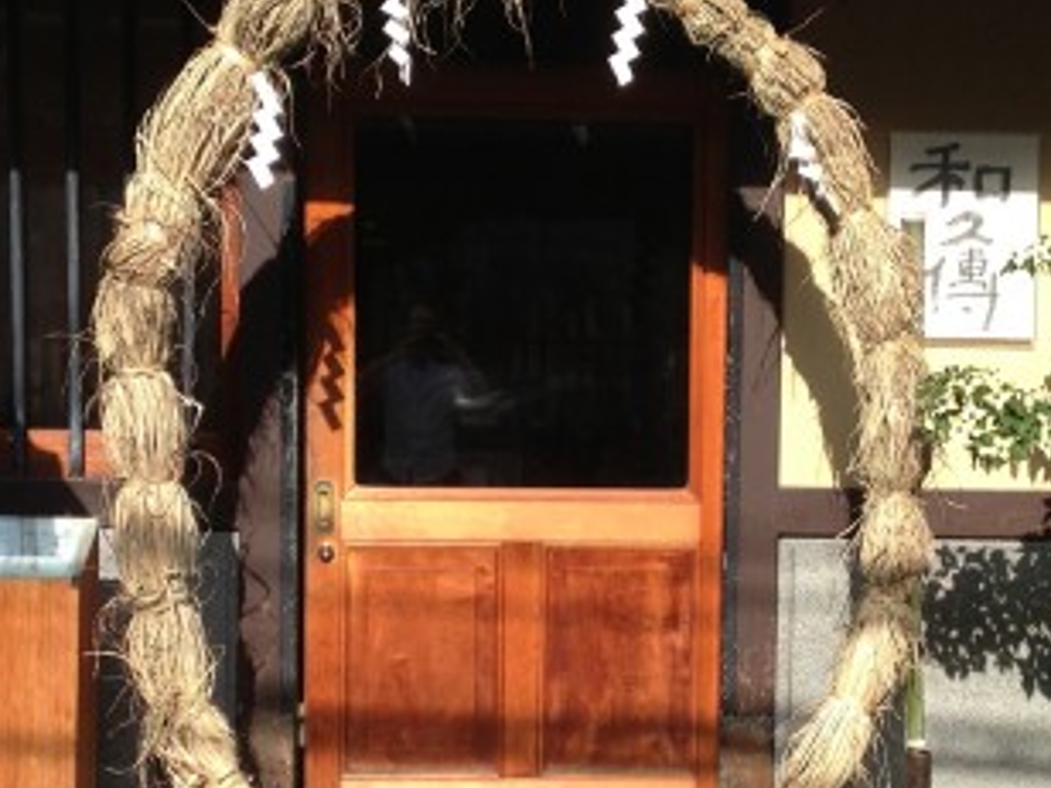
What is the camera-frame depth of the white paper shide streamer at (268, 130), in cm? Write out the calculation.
Edges: (272, 74), (261, 189)
True span across the view ≈ 33.4 cm
Span in pixels = √((272 − 261)² + (189 − 74)²) = 116 px
Focal length ≈ 2340 px
Distance from the camera = focal length × true span ÷ span in pixels = 2340 × 33.4 ÷ 116 = 673.8 cm
